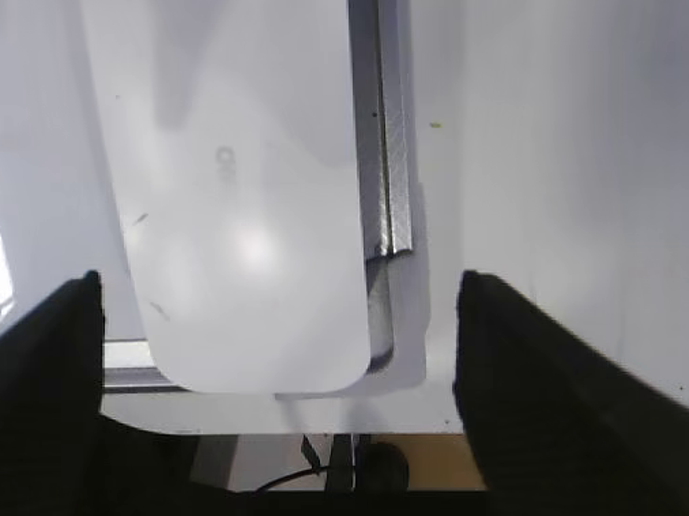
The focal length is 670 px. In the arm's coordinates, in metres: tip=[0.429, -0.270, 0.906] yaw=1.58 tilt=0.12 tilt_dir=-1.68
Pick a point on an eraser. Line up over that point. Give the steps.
Eraser: at (225, 138)
Spot straight below the gripper: (294, 214)
Gap right in the picture ≈ -0.017 m
Gap up in the picture ≈ 0.019 m
Picture right, in the arm's axes = (cos(yaw), sin(yaw)) = (cos(1.58), sin(1.58)) = (-0.009, 1.000)
Picture up, in the arm's axes = (-sin(yaw), cos(yaw)) = (-1.000, -0.009)
Move = gap right × picture right + gap up × picture up = -0.017 × (-0.009, 1.000) + 0.019 × (-1.000, -0.009) = (-0.019, -0.017) m
Target = tip + move = (0.429, -0.270) + (-0.019, -0.017) = (0.410, -0.287) m
Distance to move = √((-0.019)² + (-0.017)²) = 0.025 m
Lined up before the move (within 0.02 m)? 0.025 ≥ 0.02, so no
